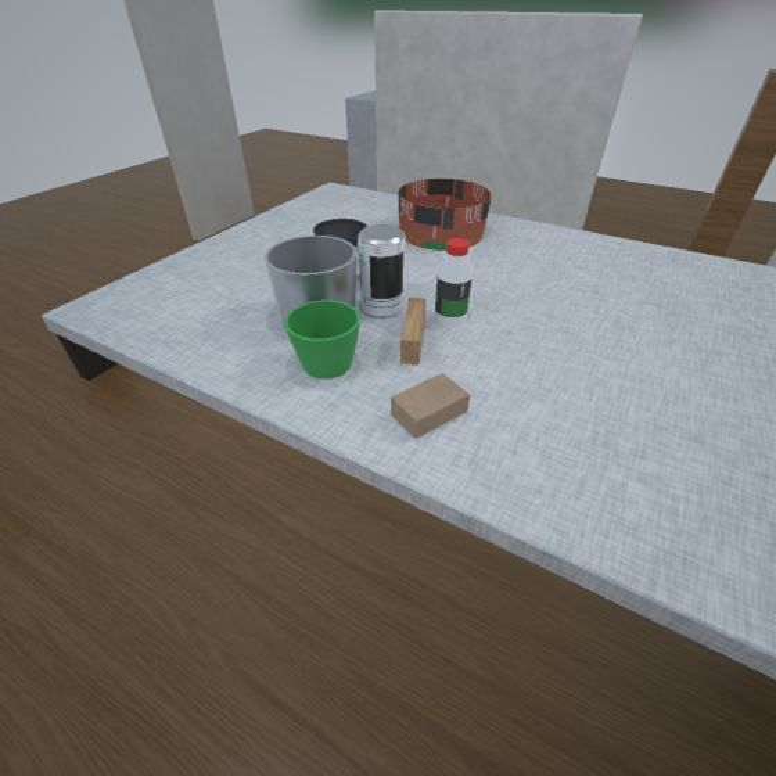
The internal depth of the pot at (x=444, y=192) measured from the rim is 3 in.
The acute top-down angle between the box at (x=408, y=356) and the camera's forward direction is 8 deg.
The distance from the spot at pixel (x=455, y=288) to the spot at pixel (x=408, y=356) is 5 in.
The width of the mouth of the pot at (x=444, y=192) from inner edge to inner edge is 7 in.
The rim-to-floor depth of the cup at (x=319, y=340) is 3 in.
